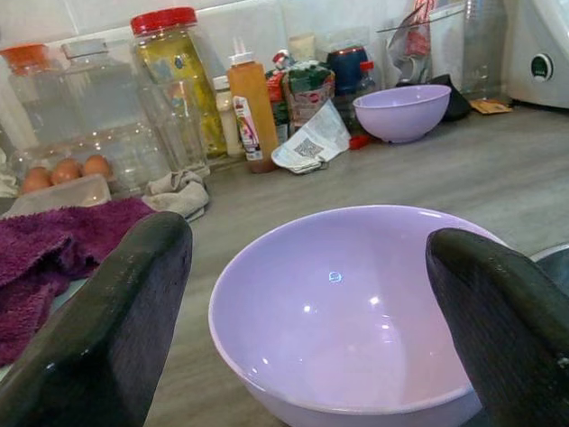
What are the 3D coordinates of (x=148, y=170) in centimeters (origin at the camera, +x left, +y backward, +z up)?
(22.1, -59.6, 7.1)

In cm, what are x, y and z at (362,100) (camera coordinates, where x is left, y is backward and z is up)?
(-12.9, -59.5, 18.5)

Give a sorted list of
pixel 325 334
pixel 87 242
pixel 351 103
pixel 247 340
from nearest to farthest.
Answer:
pixel 247 340 < pixel 325 334 < pixel 87 242 < pixel 351 103

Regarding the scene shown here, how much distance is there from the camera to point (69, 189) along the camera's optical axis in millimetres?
514

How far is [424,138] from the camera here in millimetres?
540

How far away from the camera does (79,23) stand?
0.632 metres

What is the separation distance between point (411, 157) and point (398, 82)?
0.223 metres

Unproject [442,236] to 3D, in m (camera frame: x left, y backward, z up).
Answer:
(-0.041, -0.095, -0.006)

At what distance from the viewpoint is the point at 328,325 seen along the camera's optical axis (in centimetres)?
21.5

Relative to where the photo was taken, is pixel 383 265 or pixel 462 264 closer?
pixel 462 264

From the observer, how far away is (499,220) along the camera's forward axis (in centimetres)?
30.6

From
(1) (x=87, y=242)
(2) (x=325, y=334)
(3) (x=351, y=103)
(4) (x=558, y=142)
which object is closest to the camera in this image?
(2) (x=325, y=334)

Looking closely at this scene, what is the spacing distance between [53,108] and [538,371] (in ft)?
2.543

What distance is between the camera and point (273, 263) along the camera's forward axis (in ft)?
0.742

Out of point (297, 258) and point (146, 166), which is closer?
point (297, 258)

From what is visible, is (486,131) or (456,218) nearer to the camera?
(456,218)

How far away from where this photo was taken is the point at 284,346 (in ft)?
0.650

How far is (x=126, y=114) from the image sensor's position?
650 mm

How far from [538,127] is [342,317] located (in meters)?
0.445

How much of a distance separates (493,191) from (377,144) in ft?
0.750

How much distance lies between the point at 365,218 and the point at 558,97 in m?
0.450

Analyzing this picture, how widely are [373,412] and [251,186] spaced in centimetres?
41.3

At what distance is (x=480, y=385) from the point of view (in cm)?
7.7
